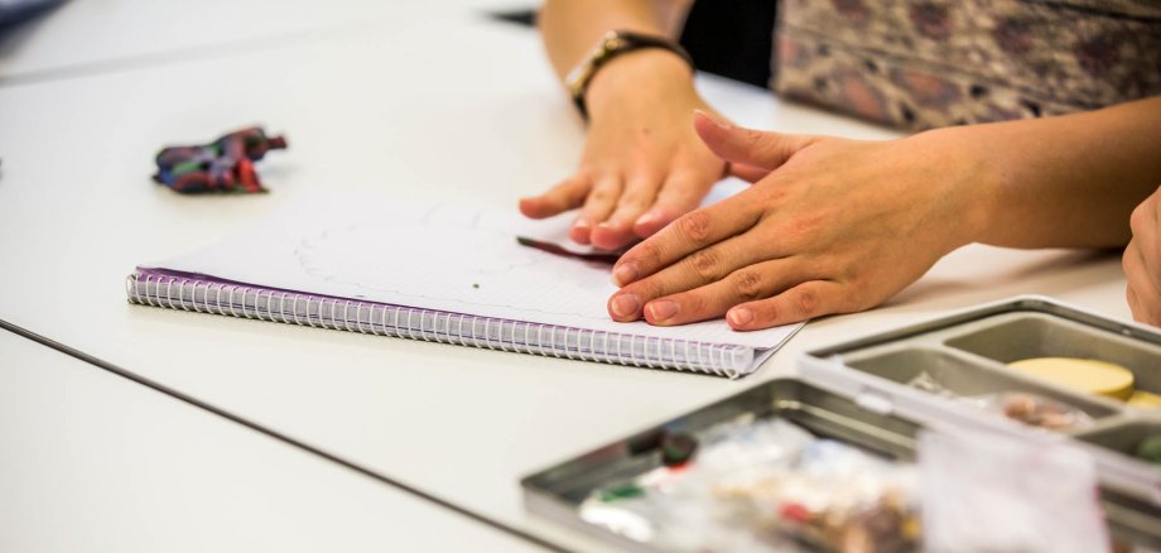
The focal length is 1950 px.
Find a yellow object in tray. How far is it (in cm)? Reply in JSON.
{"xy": [1080, 375], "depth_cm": 72.2}
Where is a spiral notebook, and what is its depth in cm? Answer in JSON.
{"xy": [434, 287], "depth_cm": 82.8}
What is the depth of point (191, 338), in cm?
81.3
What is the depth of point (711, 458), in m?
0.669
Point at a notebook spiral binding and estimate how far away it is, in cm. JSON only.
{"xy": [433, 326], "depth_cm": 80.0}
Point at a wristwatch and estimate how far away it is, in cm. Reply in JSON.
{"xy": [611, 52], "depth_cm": 107.0}
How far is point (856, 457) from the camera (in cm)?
66.7
